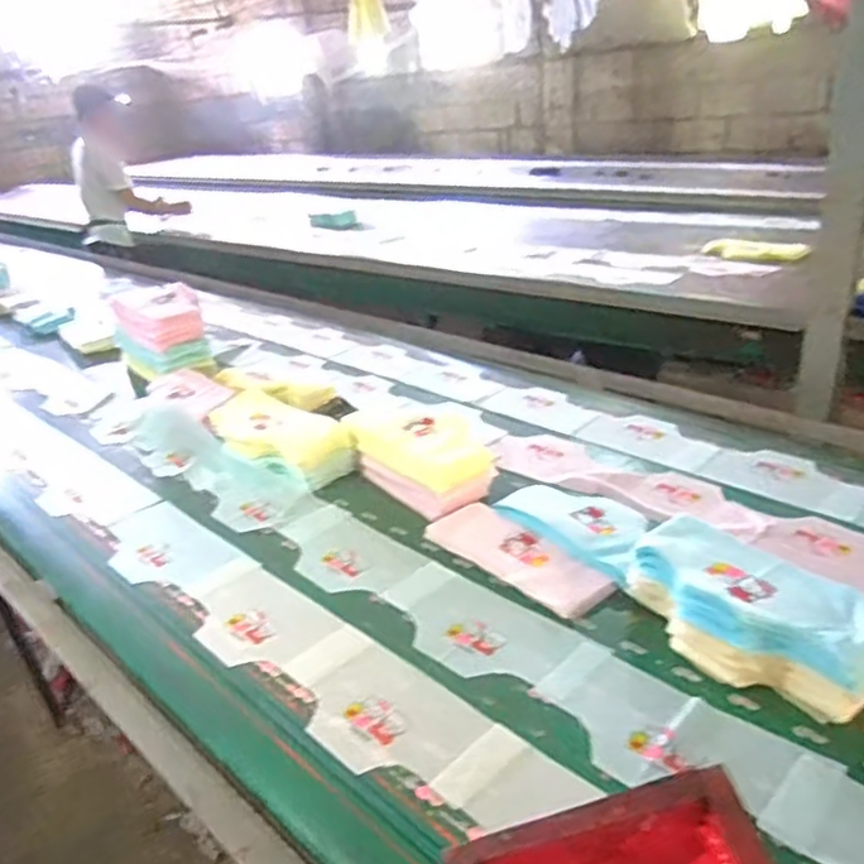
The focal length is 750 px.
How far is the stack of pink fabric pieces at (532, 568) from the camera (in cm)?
117.9
